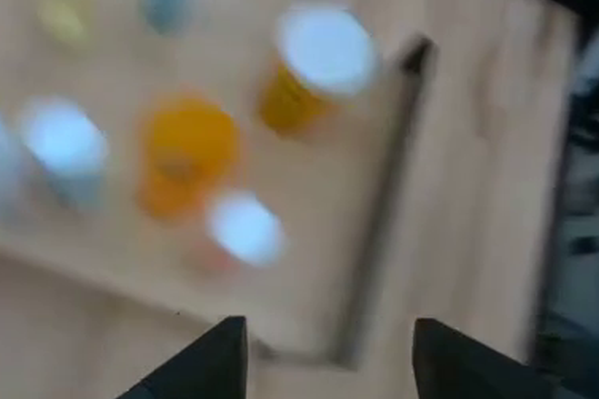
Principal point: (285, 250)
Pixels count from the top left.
Query: Compute the offset of the white-capped yellow bottle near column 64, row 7 from the fingertips (where they meet when closed) in the camera frame, x right, y down, z forward, in metres.
Result: (-0.129, -0.149, 0.164)
